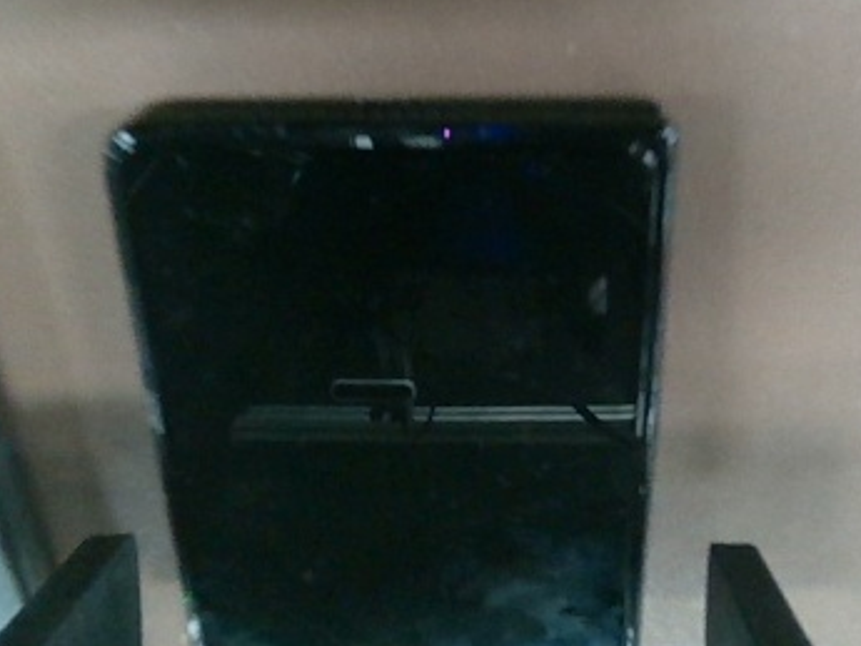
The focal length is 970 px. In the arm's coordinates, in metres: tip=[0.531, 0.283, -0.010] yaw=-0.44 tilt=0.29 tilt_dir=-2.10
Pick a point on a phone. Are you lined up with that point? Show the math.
Phone: at (398, 435)
Going straight down, the gripper lands at: (434, 564)
Error right in the image ≈ -0.002 m
Error up in the image ≈ 0.041 m
Image right, in the arm's axes = (cos(yaw), sin(yaw)) = (cos(-0.44), sin(-0.44)) = (0.905, -0.426)
Image up, in the arm's axes = (-sin(yaw), cos(yaw)) = (0.426, 0.905)
Move = error right · image right + error up · image up = -0.002 · (0.905, -0.426) + 0.041 · (0.426, 0.905) = (0.016, 0.038) m
Target = tip + move = (0.531, 0.283) + (0.016, 0.038) = (0.547, 0.321) m
Length of the move = √(0.016² + 0.038²) = 0.041 m
Lined up (within 0.02 m)? 0.041 ≥ 0.02, so no
